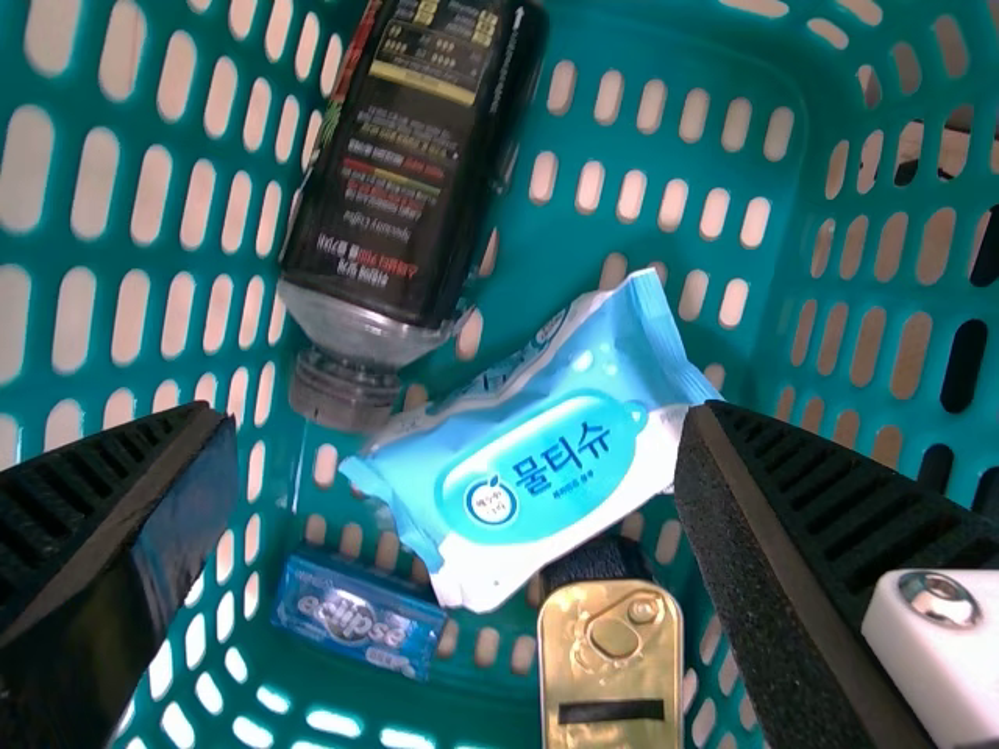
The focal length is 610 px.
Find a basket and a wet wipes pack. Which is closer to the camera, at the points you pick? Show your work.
Basket: at (715, 141), depth ~ 25.5 cm
Wet wipes pack: at (504, 475), depth ~ 22.1 cm
Depths: 22.1 < 25.5
Closer to the camera: wet wipes pack
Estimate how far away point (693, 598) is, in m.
0.271
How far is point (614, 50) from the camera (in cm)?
25.2
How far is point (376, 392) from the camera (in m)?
0.229
